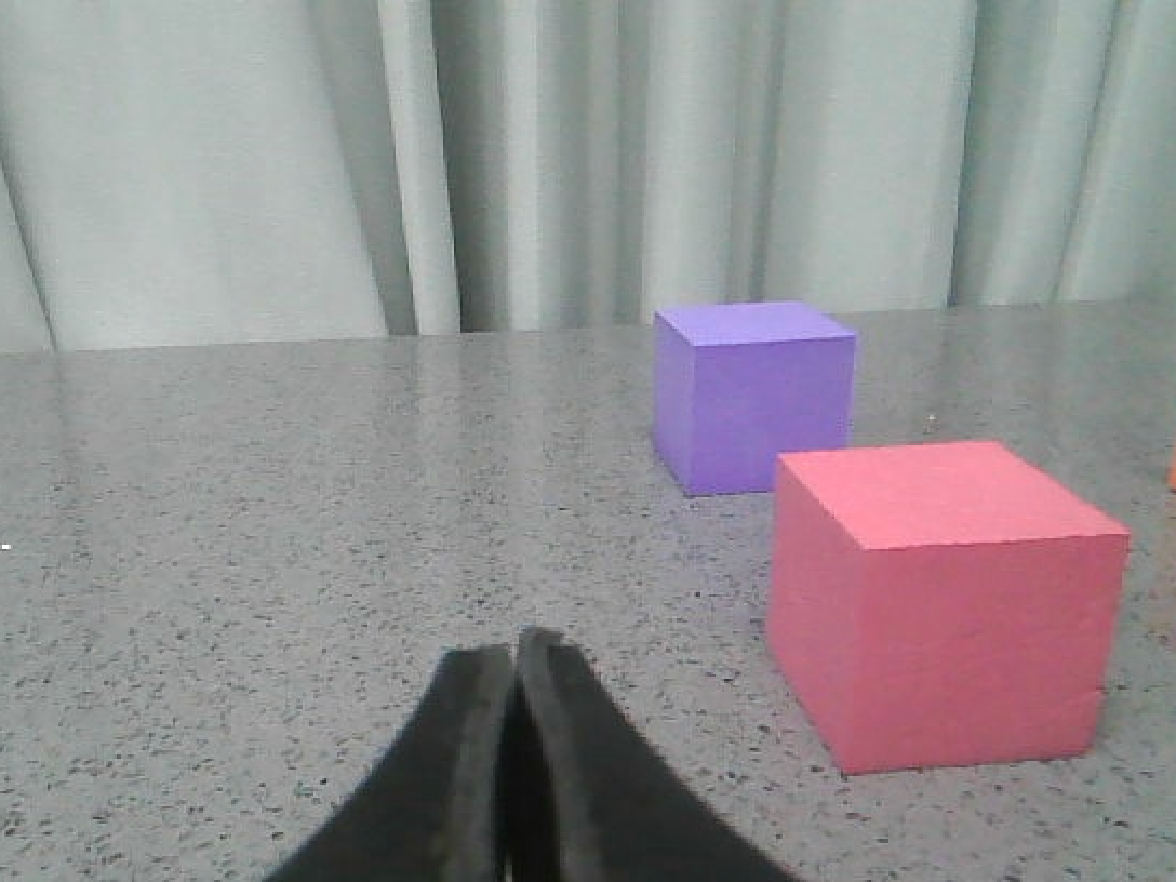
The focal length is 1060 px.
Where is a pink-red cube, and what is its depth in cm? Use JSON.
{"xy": [947, 584], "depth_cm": 23.2}
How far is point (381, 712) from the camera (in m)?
0.279
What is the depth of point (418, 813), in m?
0.081
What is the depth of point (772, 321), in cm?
41.0
